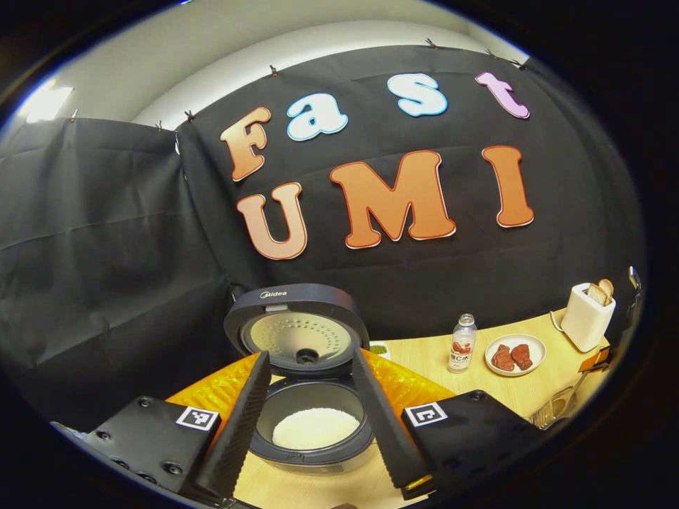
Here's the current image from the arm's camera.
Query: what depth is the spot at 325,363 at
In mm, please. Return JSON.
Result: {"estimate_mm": 371}
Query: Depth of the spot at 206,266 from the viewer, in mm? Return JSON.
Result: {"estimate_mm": 936}
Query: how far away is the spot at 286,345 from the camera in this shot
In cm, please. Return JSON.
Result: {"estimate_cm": 37.0}
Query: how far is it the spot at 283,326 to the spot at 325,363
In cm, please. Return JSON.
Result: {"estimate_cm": 11.9}
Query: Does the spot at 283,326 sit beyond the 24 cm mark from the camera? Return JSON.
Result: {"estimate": true}
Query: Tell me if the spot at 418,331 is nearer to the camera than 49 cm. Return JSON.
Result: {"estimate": false}
